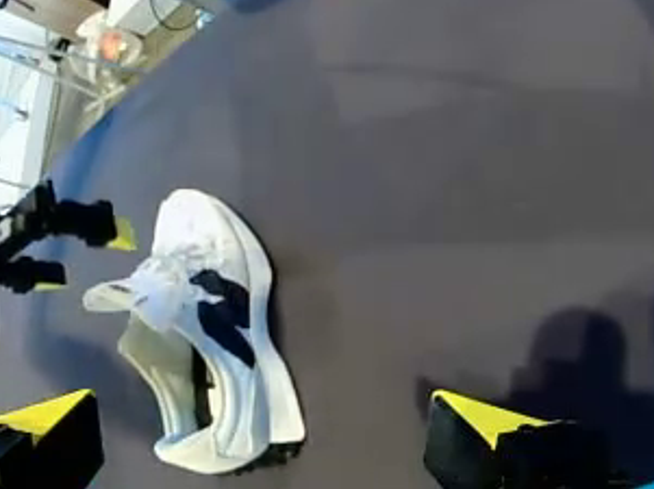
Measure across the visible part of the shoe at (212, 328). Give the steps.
Physical size ≈ 13.7 cm
Opposite edges: (133, 366), (268, 302)
Size in the image = √((268 − 133)² + (366 − 302)²) = 149 px
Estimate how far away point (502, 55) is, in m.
0.330
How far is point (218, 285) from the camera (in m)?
0.404
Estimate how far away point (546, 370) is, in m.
0.262
